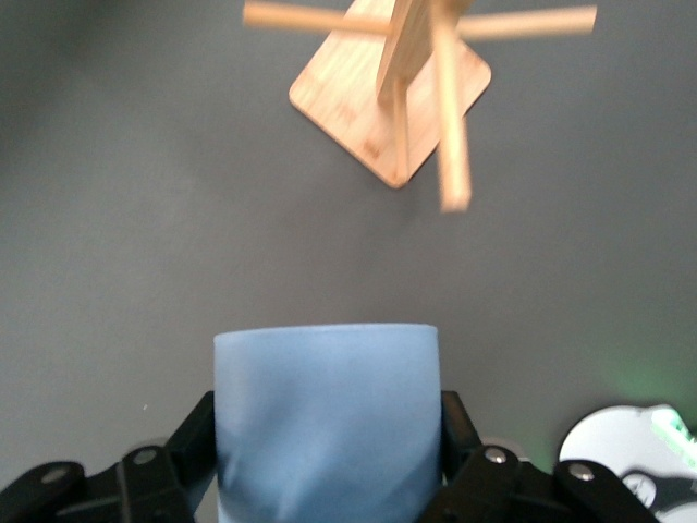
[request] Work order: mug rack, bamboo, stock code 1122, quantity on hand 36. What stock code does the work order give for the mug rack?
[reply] The stock code given for the mug rack is 1122.
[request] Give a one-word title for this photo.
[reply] Grasping
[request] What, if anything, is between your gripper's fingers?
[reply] A smooth light blue object that looks like a cup is between the black fingers.
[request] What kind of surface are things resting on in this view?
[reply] The surface is plain, smooth and dark grey.
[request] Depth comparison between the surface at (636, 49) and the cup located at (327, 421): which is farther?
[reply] The surface at (636, 49)
